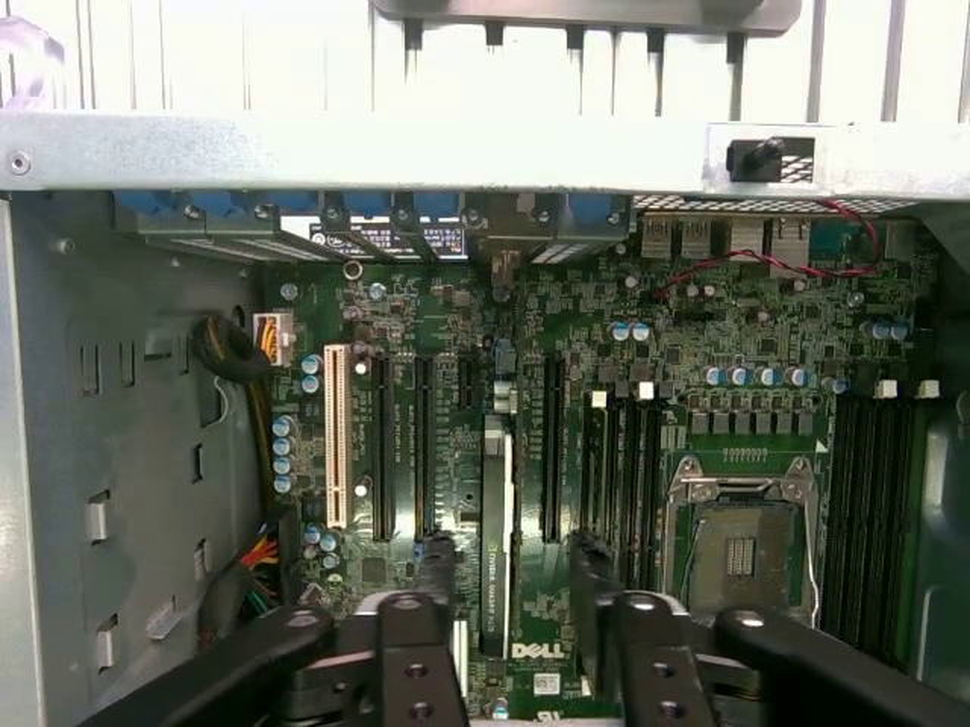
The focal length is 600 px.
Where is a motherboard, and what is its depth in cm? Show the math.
Position in the image: (638, 402)
Endpoints: (297, 508), (911, 433)
Size in the image = sqrt((911 - 297)^2 + (508 - 433)^2) = 619 px
True size ≈ 30.1 cm
Depth = focal length * true size / size in the image = 600 * 30.1 / 619 = 29.2 cm
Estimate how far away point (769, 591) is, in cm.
29.7
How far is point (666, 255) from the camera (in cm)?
26.7
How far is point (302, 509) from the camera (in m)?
0.287
